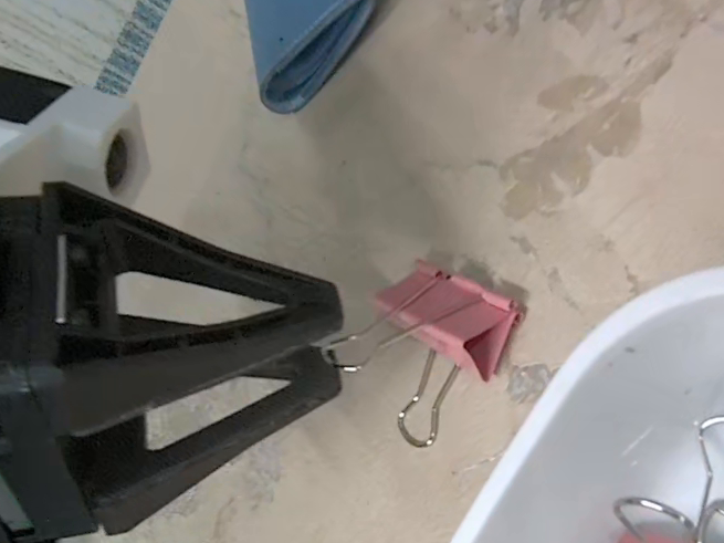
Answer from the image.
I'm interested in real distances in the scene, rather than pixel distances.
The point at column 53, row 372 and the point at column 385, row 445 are 12.4 cm apart.
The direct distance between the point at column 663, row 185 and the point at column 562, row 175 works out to 4.1 cm.
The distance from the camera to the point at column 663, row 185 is 22.8 cm.
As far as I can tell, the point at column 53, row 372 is 19.6 cm from the camera.
